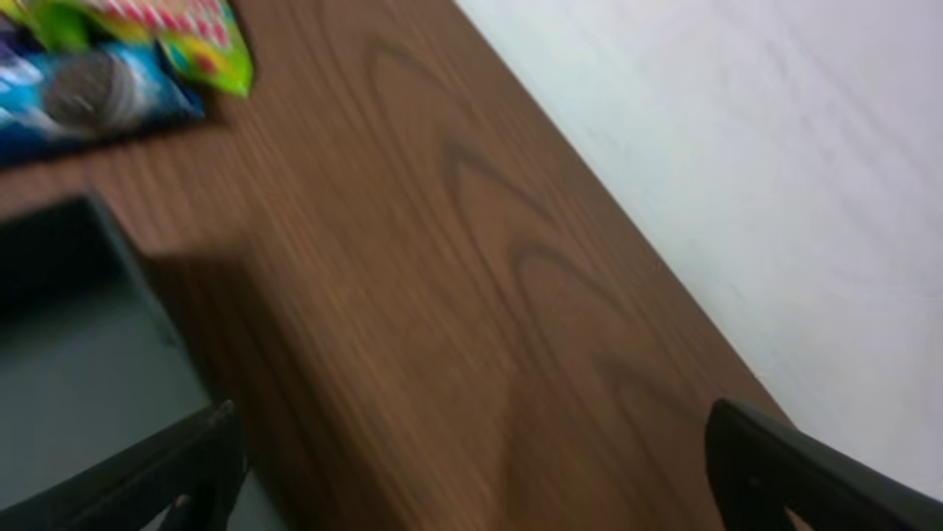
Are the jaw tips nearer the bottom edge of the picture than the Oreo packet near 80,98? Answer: yes
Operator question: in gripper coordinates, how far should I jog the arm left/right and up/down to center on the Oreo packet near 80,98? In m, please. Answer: 0.214 left; 0.046 up
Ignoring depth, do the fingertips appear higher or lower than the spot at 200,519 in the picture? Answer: higher
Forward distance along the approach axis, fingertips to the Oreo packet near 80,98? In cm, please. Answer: 20.1
